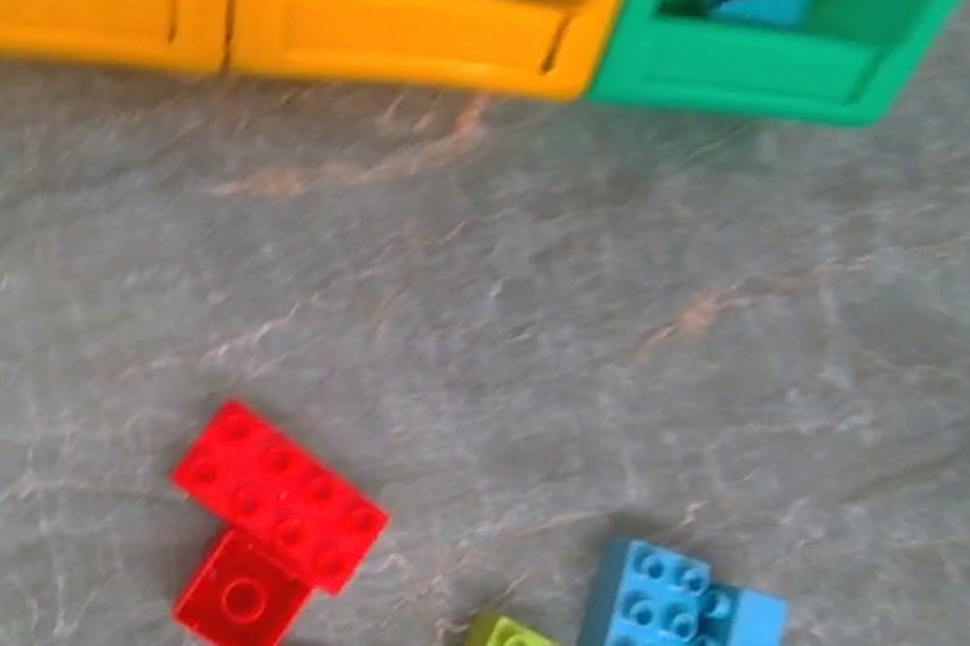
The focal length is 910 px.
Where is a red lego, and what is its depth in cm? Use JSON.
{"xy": [242, 467], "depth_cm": 27.8}
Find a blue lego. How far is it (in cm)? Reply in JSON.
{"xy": [635, 644], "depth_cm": 30.6}
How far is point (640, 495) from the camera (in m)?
0.332
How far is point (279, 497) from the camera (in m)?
0.280
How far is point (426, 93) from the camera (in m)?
0.324
